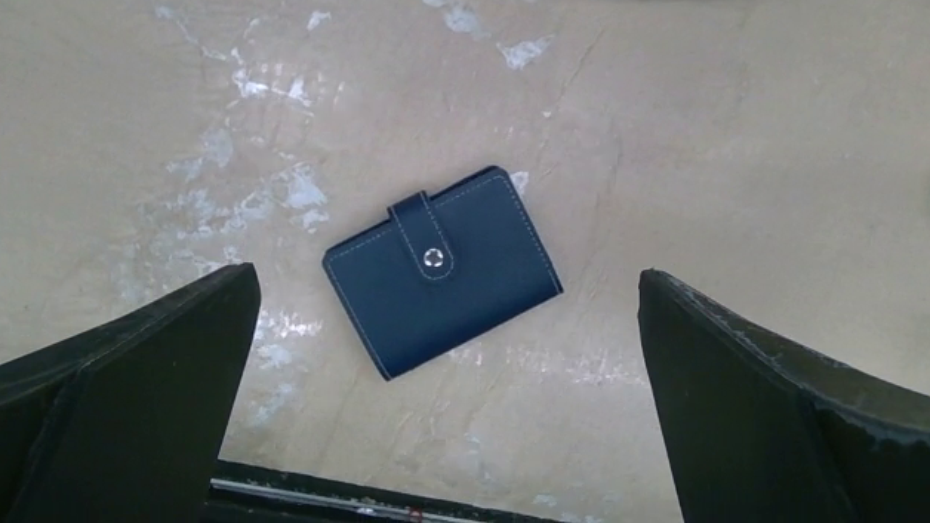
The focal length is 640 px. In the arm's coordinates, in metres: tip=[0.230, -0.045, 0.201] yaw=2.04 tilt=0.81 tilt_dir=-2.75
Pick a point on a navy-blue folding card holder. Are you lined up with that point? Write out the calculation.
Navy-blue folding card holder: at (445, 270)
Spot straight below the gripper: (429, 213)
Error right in the picture ≈ 0.008 m
Error up in the picture ≈ -0.028 m
Picture right, in the arm's axes = (cos(yaw), sin(yaw)) = (cos(2.04), sin(2.04)) = (-0.452, 0.892)
Picture up, in the arm's axes = (-sin(yaw), cos(yaw)) = (-0.892, -0.452)
Move = error right × picture right + error up × picture up = 0.008 × (-0.452, 0.892) + (-0.028) × (-0.892, -0.452) = (0.021, 0.020) m
Goal = tip + move = (0.230, -0.045) + (0.021, 0.020) = (0.251, -0.025) m
Length of the move = √(0.021² + 0.020²) = 0.029 m
Lined up (within 0.02 m)? 0.029 ≥ 0.02, so no
